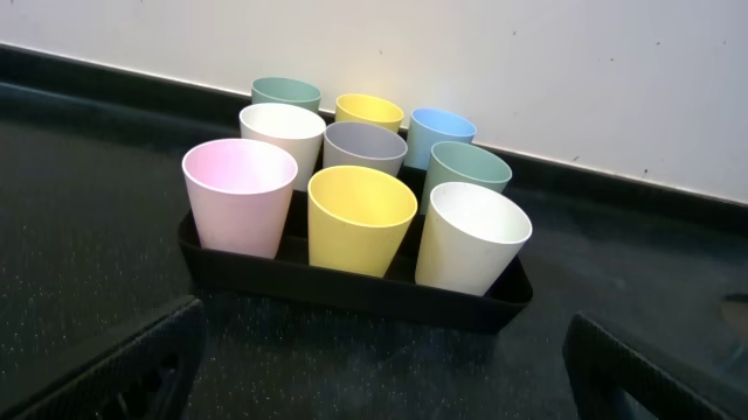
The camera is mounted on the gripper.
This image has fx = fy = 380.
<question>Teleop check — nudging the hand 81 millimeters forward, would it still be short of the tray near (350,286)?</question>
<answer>yep</answer>
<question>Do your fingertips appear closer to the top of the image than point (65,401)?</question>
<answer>Yep.</answer>
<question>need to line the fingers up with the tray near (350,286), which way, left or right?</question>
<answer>Left, no doubt.</answer>
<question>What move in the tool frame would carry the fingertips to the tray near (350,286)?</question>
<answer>You'd move 20 millimeters to the left, 91 millimeters down and 141 millimeters forward.</answer>
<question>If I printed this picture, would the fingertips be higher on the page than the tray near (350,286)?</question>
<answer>Nope.</answer>
